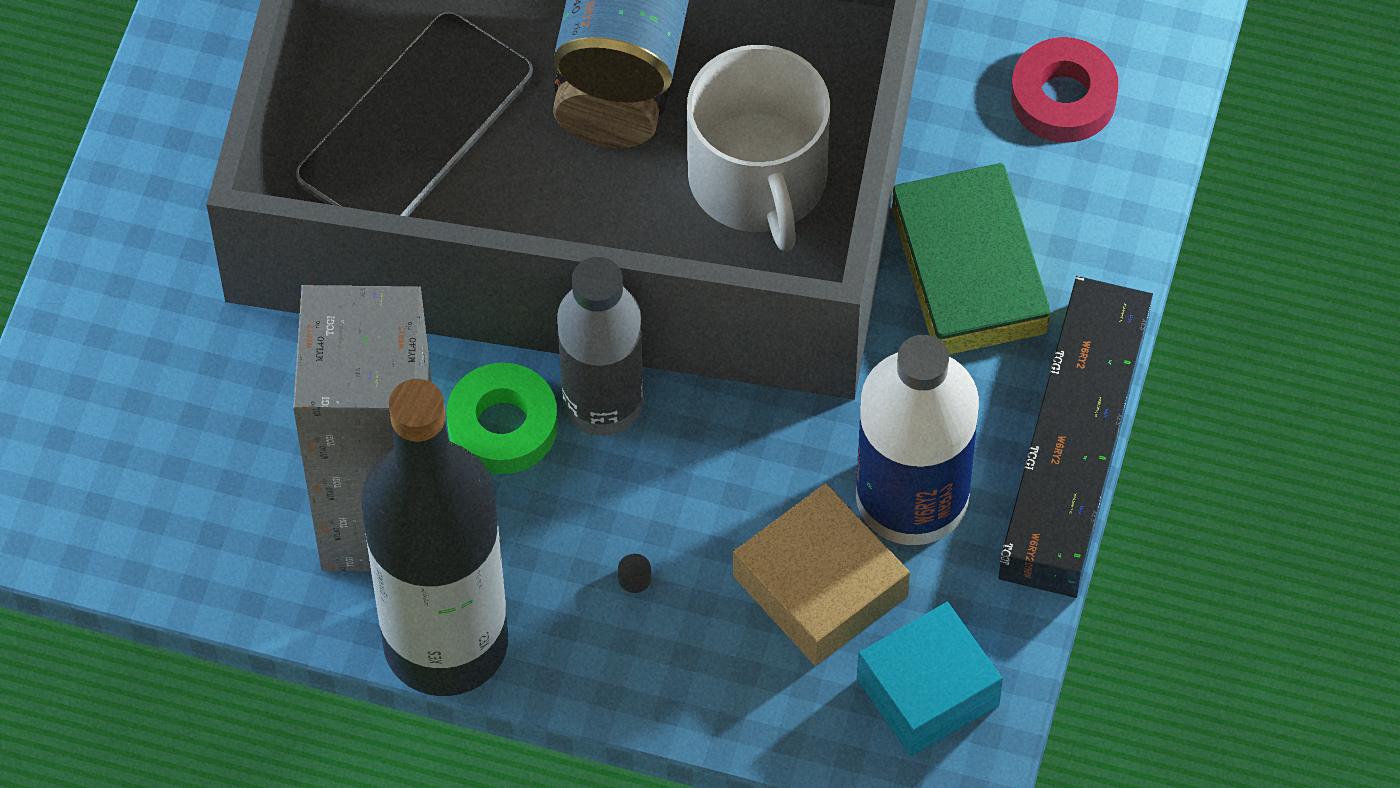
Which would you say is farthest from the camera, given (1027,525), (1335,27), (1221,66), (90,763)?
(1335,27)

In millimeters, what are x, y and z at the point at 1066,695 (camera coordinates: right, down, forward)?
(300, 247, 3780)

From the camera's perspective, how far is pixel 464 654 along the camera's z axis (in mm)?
2718

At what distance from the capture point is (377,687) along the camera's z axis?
9.083 feet

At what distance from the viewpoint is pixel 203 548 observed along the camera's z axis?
2.81 metres

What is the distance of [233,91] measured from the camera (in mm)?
2967

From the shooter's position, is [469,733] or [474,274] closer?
[474,274]

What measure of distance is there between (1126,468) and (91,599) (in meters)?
1.31

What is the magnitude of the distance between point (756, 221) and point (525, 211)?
0.15 meters

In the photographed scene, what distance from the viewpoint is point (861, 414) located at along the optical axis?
272.5 cm

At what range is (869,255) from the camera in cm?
277.3

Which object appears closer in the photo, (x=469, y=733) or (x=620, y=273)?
(x=620, y=273)

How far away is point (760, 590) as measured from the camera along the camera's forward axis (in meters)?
2.77

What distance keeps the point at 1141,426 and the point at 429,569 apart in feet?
4.57

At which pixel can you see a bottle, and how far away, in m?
[600,350], 2.752 m

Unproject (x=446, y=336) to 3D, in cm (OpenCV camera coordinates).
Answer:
(-15.8, -3.6, 288.0)

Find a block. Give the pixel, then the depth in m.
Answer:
(929, 678), 2.724 m

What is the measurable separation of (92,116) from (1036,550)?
67.9cm

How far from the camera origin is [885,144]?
9.203 feet
